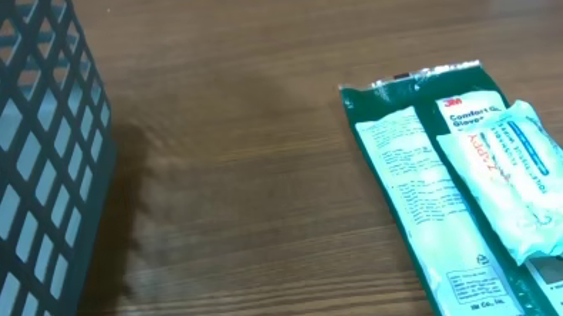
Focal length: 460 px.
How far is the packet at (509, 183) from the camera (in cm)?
31.3
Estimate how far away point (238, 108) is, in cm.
43.1
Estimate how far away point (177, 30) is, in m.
0.516
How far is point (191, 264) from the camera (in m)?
0.337
